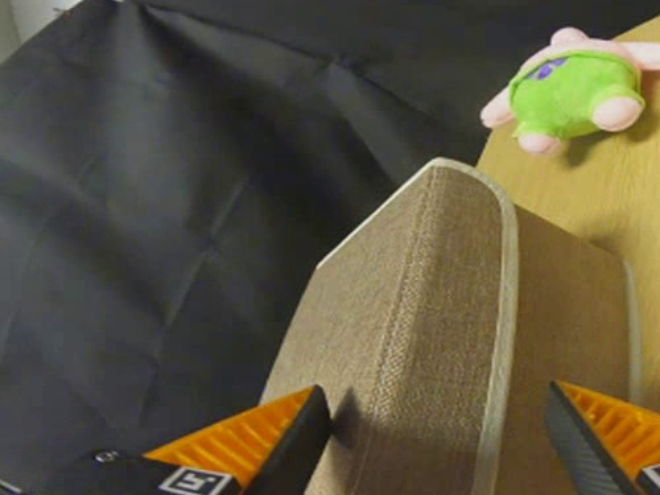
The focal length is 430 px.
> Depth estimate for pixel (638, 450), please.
Maybe 7.4 centimetres.
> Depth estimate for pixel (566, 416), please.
Maybe 10.7 centimetres.
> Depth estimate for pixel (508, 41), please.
Maybe 60.1 centimetres.
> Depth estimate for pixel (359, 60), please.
Maybe 82.6 centimetres.
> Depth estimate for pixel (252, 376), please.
Maybe 87.6 centimetres.
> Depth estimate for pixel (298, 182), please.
Maybe 92.5 centimetres.
